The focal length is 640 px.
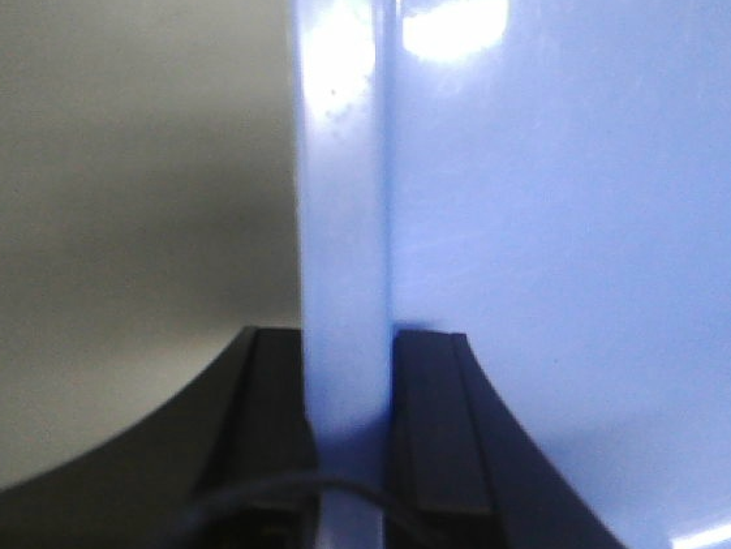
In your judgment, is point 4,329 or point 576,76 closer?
point 576,76

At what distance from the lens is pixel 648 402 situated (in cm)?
15.2

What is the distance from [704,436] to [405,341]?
0.296 ft

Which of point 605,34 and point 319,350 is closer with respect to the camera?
point 319,350

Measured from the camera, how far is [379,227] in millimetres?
89

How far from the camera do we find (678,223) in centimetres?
14.1

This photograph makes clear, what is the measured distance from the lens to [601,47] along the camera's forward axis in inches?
4.98

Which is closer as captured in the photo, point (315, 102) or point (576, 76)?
point (315, 102)

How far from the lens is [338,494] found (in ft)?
0.322

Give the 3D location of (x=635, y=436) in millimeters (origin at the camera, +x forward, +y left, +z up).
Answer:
(153, -62, -37)

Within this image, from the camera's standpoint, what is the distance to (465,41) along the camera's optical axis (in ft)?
0.402

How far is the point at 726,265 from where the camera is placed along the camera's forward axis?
14.6 cm

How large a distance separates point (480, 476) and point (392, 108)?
0.076 m

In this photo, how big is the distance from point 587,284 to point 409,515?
0.281 feet

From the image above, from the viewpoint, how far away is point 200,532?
6.5 centimetres

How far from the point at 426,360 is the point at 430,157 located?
0.153ft

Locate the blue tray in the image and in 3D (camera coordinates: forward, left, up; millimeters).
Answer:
(563, 214), at (138, -42, 13)

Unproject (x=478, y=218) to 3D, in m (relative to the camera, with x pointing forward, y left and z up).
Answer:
(0.135, -0.024, 0.012)
